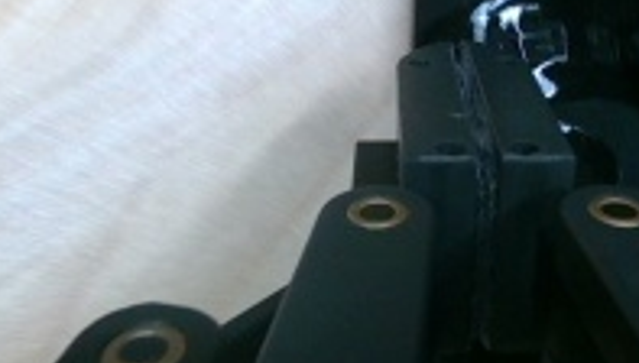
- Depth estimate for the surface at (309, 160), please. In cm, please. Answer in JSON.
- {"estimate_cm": 12.0}
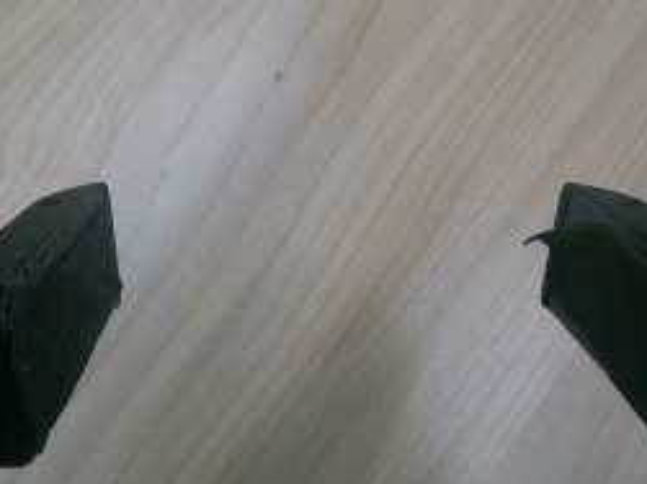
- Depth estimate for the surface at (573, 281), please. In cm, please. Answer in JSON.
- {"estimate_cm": 9.9}
